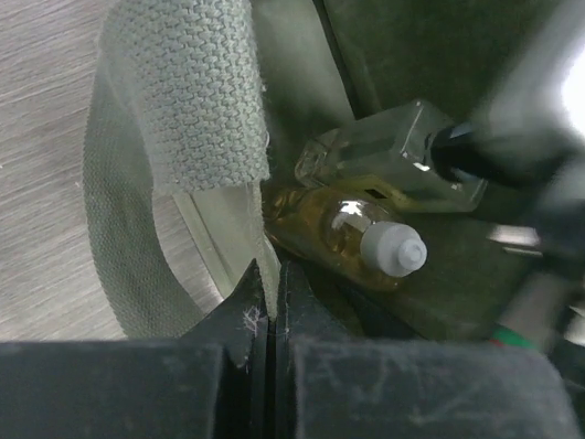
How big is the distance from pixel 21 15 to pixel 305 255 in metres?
0.279

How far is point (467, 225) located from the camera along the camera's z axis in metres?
0.289

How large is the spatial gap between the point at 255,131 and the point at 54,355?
76 millimetres

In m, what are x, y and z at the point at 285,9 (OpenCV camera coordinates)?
(-0.007, -0.189, 0.384)

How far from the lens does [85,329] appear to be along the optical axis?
0.352 m

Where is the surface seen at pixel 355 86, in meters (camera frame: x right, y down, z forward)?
(0.057, -0.119, 0.387)

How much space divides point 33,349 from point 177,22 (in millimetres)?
82

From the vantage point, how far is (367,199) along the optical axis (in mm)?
269

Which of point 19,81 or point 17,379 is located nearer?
point 17,379

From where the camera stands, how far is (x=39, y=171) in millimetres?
329

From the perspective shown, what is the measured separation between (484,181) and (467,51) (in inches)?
3.32

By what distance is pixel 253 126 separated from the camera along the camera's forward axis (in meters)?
0.101

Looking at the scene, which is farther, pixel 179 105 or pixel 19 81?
pixel 19 81

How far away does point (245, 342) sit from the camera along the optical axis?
7.7 centimetres

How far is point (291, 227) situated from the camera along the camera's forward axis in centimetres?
28.6

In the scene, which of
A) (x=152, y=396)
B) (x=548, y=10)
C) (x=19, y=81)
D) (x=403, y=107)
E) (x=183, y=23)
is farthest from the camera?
(x=19, y=81)

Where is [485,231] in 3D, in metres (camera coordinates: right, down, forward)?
(0.123, 0.007, 0.278)

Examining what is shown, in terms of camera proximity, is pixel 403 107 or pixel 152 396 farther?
pixel 403 107

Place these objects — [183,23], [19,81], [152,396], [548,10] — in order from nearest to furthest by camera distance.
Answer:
[152,396]
[183,23]
[548,10]
[19,81]

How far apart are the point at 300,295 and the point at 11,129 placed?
1.036ft

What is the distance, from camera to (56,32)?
0.325 metres

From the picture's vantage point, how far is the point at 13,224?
0.326 m

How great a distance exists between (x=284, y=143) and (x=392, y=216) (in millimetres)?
163
